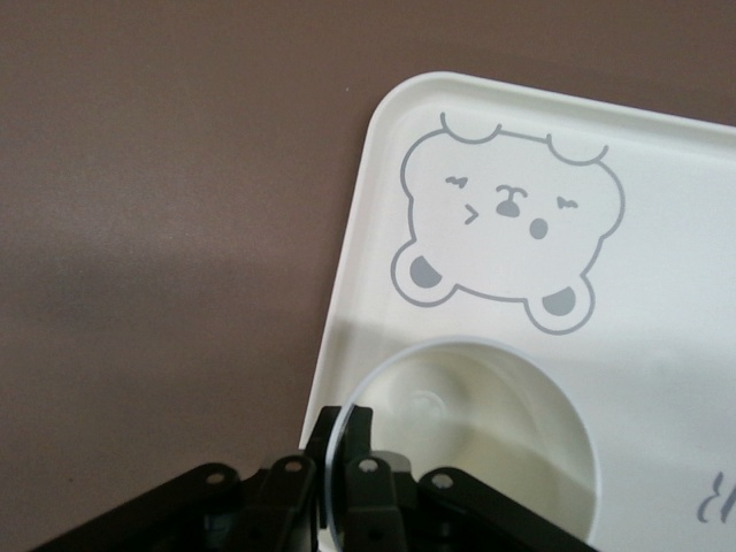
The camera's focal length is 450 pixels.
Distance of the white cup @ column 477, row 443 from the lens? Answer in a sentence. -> Measured from the camera, the white cup @ column 477, row 443 is 190 millimeters away.
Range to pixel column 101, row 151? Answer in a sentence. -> In this image, the depth of pixel column 101, row 151 is roughly 216 millimeters.
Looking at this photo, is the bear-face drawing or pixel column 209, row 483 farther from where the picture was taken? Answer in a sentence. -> Between the bear-face drawing and pixel column 209, row 483, the more distant from the lens is the bear-face drawing.
